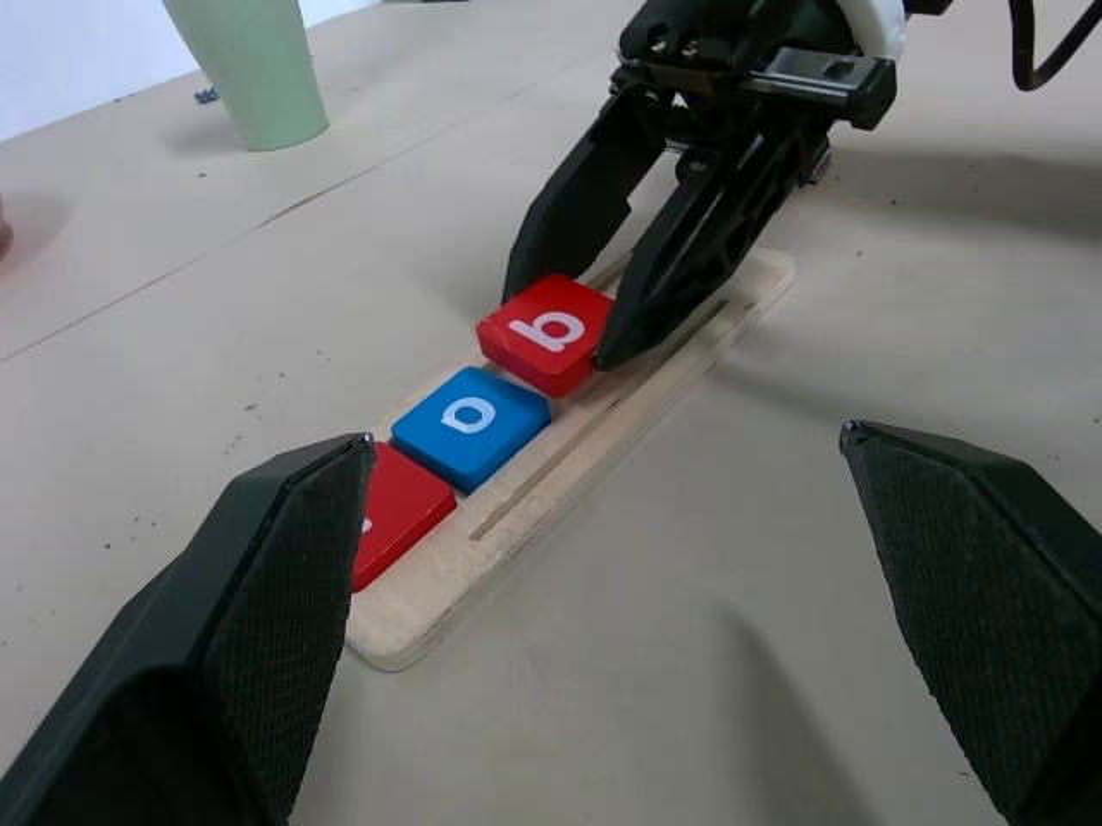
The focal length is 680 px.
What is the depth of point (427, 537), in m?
0.157
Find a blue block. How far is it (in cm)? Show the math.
Location: (476, 420)
Edge pixels: (425, 465), (513, 386)
Size in pixels = √((513 - 425)² + (465 - 386)²) = 118 px
True size ≈ 3.2 cm
Depth = focal length × true size / size in pixels = 680 × 3.2 / 118 = 18.4 cm
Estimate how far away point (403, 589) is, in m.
0.147
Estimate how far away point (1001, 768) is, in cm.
6.7
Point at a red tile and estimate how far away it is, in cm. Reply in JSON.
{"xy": [541, 336], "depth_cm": 17.3}
